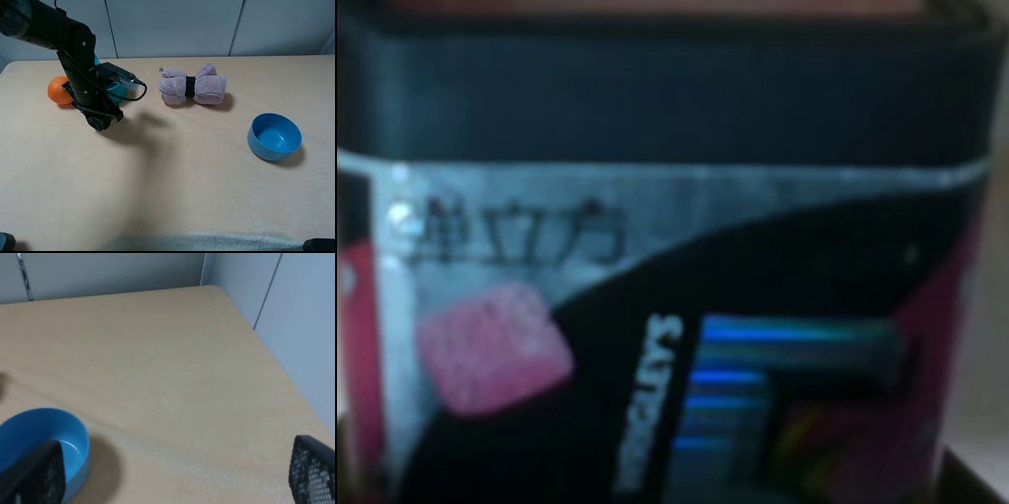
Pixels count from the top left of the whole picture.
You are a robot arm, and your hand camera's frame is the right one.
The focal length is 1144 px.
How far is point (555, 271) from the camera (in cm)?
7.0
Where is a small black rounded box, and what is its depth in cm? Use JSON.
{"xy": [654, 279], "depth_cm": 7.0}
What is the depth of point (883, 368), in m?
0.074
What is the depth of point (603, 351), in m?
0.072
